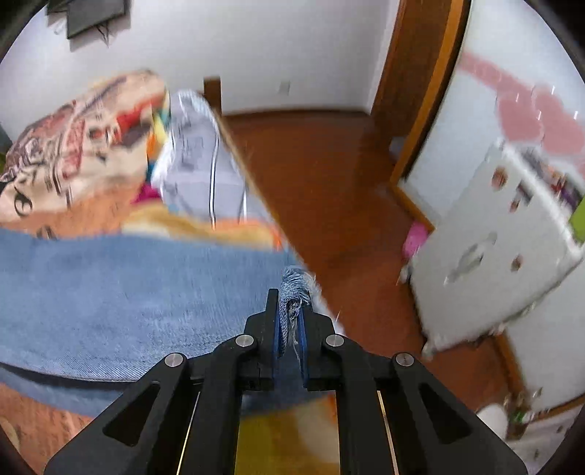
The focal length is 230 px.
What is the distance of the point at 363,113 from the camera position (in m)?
1.832

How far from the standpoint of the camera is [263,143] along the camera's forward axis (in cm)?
126.4

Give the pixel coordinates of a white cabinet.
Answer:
(494,256)

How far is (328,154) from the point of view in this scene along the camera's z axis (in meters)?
1.271

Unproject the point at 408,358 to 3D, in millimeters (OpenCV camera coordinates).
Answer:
(43, 40, 62)

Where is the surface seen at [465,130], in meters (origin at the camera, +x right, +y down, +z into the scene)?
(0.696, -0.435, 0.585)

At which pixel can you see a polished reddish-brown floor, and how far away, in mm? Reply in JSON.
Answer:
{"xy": [329, 190], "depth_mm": 1069}

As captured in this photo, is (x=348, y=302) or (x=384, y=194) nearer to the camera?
(x=348, y=302)

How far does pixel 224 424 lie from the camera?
0.133 ft

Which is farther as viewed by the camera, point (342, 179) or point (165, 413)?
point (342, 179)

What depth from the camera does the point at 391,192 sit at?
1123 mm

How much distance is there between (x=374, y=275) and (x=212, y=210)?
717 mm

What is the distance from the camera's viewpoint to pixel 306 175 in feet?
3.683

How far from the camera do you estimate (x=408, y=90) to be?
1239 millimetres

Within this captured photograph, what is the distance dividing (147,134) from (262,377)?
16.81 inches

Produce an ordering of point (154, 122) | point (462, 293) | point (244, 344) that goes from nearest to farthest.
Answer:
point (244, 344) < point (154, 122) < point (462, 293)

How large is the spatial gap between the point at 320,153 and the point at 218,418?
136.6 cm

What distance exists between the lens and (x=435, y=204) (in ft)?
2.861

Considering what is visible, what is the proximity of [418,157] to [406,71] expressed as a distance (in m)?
0.986
